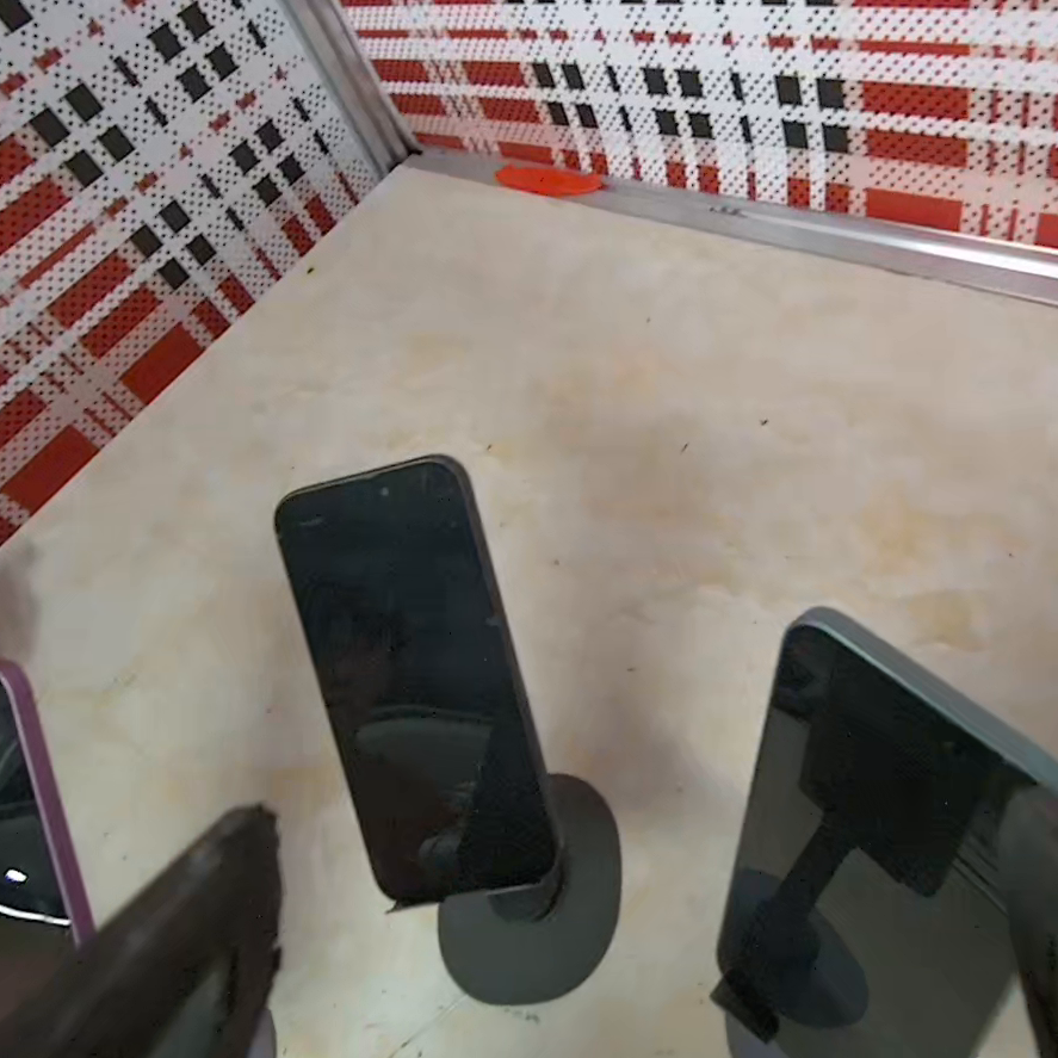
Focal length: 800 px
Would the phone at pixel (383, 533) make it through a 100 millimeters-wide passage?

Yes.

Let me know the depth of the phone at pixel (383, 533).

0.276 meters.

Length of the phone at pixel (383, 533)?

0.147 meters.

